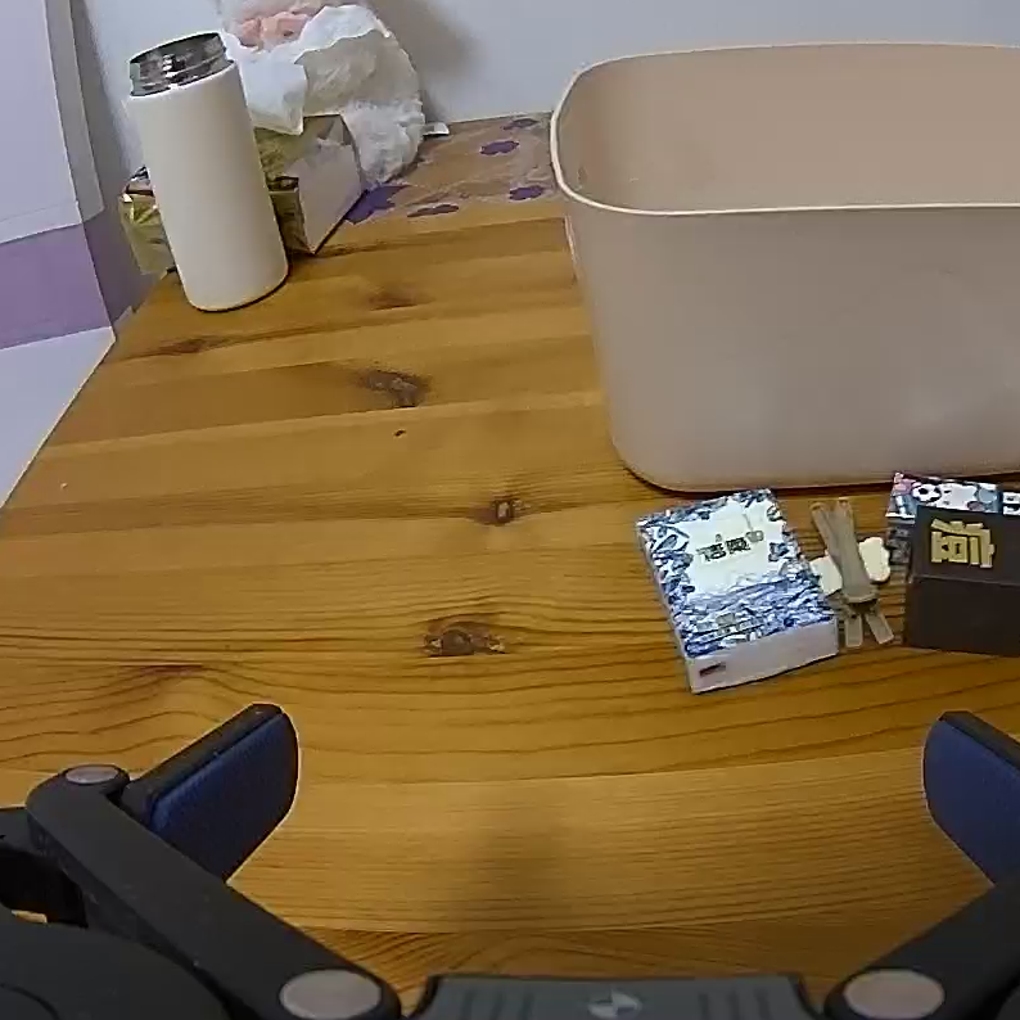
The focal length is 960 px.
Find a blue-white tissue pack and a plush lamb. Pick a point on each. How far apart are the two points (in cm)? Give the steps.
Blue-white tissue pack: pixel (734, 587), depth ≈ 29.6 cm
Plush lamb: pixel (311, 16), depth ≈ 59.4 cm
Difference in the image plane ≈ 44.3 cm
Depth difference = 59.4 - 29.6 = 29.8 cm
Total distance = sqrt(difference in the image plane^2 + depth difference^2) = sqrt(44.3^2 + 29.8^2) = 53.4 cm
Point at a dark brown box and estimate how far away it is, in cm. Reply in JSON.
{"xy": [978, 581], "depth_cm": 27.6}
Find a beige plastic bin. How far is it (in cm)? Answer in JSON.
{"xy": [933, 266], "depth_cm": 28.1}
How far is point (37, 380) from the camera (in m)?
0.750
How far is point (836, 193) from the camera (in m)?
0.474
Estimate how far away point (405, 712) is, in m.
0.296
